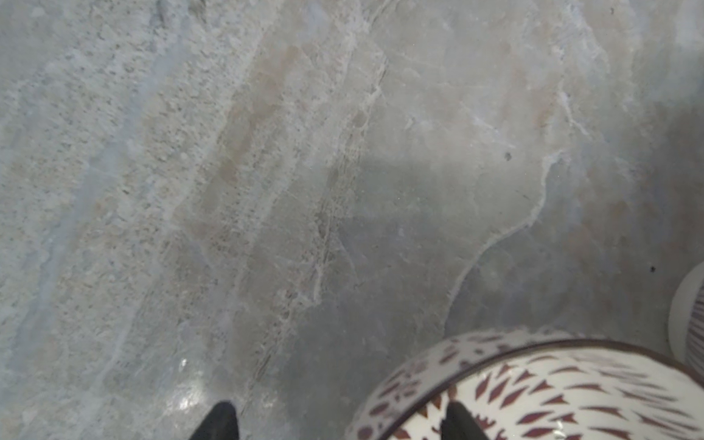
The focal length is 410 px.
Judging from the image, how far is point [71, 275] from the lattice bowl seen at [619, 434]? Roughly is fine.
=> 0.17 metres
what is distance of point [211, 257] to the camera
Roughly is fine.
=> 0.13 metres
the depth at the lattice bowl seen at [619, 434]? Roughly is fine.
=> 0.12 metres
Is point [662, 8] nearer to the point the photo was taken from than point [69, 4]?
=> no
How far is point [169, 30] from where the picture was taken? Roughly is fine.
=> 0.12 metres
How far is point [211, 257] from point [44, 336]? Roughly is fine.
=> 0.05 metres
What is the depth value of point [71, 275]? Roughly is fine.
=> 0.12 metres
Less than 0.31 metres from the camera: is that where point [617, 92] is?
=> yes
